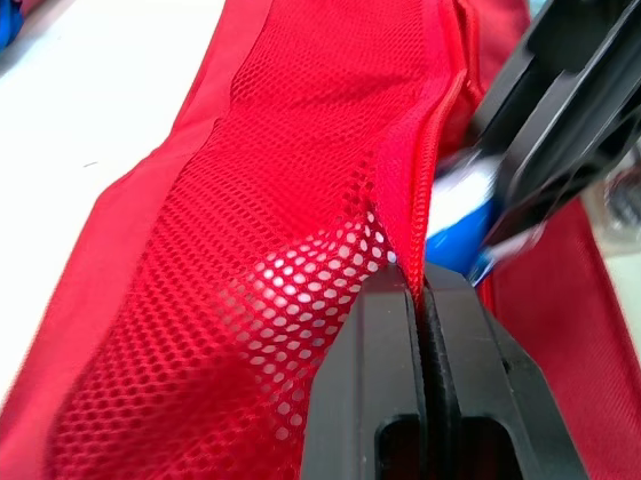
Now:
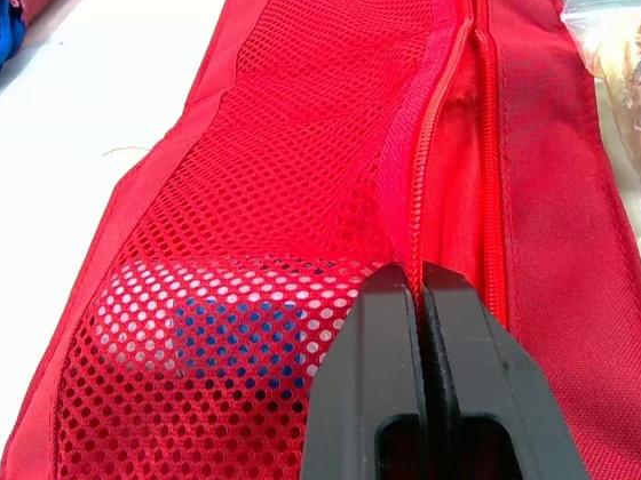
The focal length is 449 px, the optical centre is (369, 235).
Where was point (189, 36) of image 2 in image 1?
[192, 41]
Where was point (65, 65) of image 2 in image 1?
[65, 59]
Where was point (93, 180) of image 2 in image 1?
[97, 173]
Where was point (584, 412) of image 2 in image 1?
hidden
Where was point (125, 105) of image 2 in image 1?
[128, 103]
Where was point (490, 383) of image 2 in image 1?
on the gripper
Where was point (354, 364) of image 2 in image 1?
on the gripper
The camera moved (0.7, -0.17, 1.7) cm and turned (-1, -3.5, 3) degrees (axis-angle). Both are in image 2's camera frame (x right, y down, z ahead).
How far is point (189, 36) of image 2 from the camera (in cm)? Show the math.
Same point in image 1: (192, 41)
Lens distortion: small
Without the rotation = (192, 41) rotated by (1, 3.5, -3) degrees = (212, 45)
Parallax in x = 212 - 189 = 23 px
Pixels from centre = 212 - 369 = -157 px
Depth = (focal length * move right - pixels from centre * move ahead) / parallax = (449 * 0.7 - (-157) * 1.7) / 23 = (314.3 - (-266.9)) / 23 = 581.2 / 23 = 25.3 cm
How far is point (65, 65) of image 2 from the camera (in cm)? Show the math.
Same point in image 1: (65, 59)
Lens distortion: too large to triangulate
Depth by eye ≈ 28.5 cm
